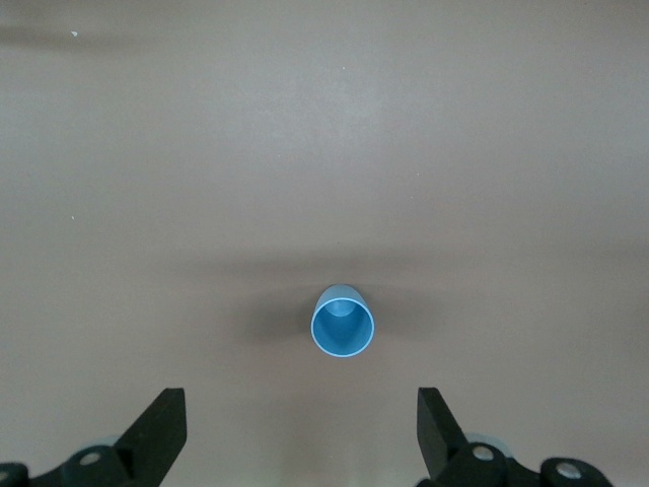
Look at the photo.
In camera coordinates, the spot at pixel column 347, row 131 has a depth of 53.5 centimeters.
Between the spot at pixel column 55, row 335 and the spot at pixel column 528, row 36, the distance is 79.8 centimeters.
Seen from the camera, the spot at pixel column 508, row 217 lies at a depth of 56.3 centimeters.
The spot at pixel column 449, row 254 sits 57.3 centimeters from the camera.
The 3D distance between the spot at pixel column 250, row 90 and the spot at pixel column 533, row 288 comes to 49.6 centimeters.
The range from the camera to the spot at pixel column 250, row 90 is 52.3 centimeters.
The distance from the camera to the spot at pixel column 528, row 36 is 51.1 centimeters.
